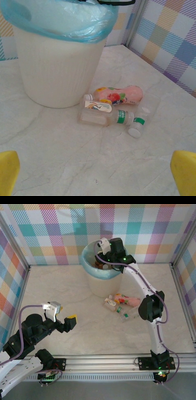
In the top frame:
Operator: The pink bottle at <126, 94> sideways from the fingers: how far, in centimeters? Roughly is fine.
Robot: right 11 cm
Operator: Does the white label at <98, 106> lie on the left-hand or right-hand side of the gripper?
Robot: right
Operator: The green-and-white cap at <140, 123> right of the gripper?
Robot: yes
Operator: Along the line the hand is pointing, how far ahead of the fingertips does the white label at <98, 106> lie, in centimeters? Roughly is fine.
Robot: 32 cm
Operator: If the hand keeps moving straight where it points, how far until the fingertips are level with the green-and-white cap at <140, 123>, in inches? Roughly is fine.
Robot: 12 in
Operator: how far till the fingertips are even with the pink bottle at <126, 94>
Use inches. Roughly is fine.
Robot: 16 in
